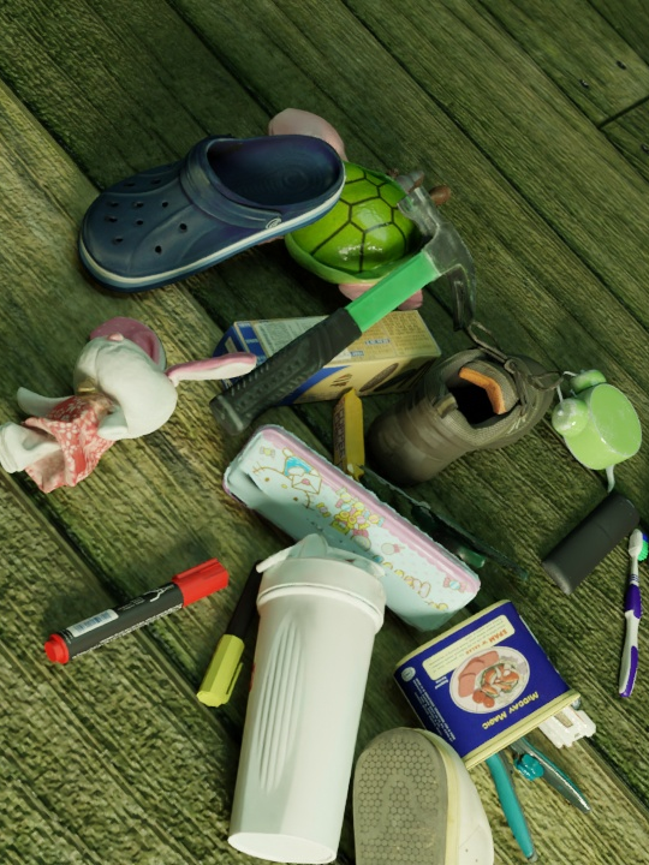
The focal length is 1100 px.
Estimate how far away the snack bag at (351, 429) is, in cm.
95.9
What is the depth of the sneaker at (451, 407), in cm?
99.9
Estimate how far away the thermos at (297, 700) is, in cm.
77.5
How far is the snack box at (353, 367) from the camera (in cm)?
97.8
